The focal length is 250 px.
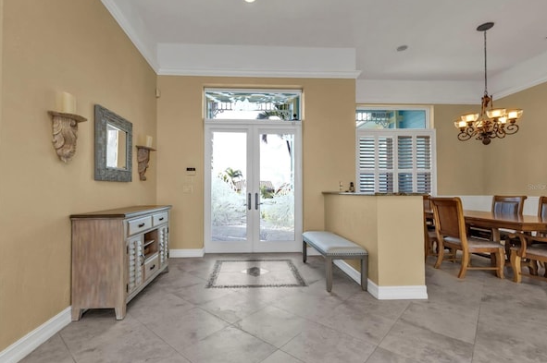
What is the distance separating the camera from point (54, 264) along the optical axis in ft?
6.14

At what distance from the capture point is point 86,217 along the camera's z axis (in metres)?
2.05

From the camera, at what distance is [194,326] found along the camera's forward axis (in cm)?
199

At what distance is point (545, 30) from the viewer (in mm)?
3982

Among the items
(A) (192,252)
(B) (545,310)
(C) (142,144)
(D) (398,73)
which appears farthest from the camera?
(D) (398,73)

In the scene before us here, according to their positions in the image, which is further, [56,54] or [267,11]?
[267,11]

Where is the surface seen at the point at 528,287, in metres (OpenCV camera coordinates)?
(2.90, 1.22, 2.91)

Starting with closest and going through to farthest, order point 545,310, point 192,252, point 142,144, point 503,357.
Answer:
point 503,357 < point 545,310 < point 142,144 < point 192,252

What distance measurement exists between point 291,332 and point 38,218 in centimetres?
207

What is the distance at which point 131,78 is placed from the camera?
3241 millimetres

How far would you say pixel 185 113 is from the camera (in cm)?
422

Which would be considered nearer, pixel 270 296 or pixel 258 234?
pixel 270 296

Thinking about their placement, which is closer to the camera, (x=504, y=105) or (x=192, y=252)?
(x=192, y=252)

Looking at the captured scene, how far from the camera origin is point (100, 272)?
2.06 metres

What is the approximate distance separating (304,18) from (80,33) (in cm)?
280

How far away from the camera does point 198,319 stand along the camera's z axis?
2114mm

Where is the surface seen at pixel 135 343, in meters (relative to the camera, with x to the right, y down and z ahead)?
(-1.01, 1.19, 1.76)

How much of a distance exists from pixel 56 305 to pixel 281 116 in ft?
12.8

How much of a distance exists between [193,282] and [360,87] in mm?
5119

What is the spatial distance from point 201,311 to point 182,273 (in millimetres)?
1161

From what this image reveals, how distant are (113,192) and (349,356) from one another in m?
2.74

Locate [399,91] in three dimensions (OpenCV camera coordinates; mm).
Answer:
(2764, -1972, 5631)

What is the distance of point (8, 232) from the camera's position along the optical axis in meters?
1.52
